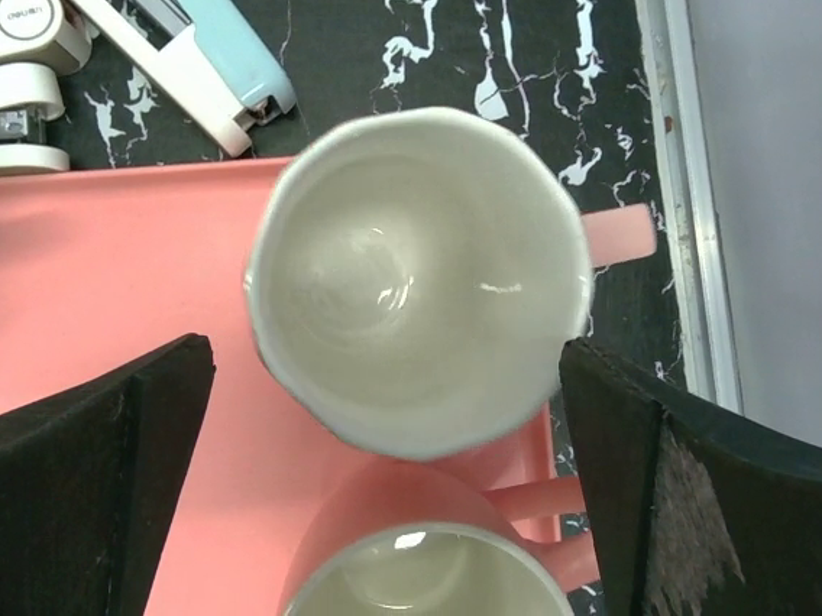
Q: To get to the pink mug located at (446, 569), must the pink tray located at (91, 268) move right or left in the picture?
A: right
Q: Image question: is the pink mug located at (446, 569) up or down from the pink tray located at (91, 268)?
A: down
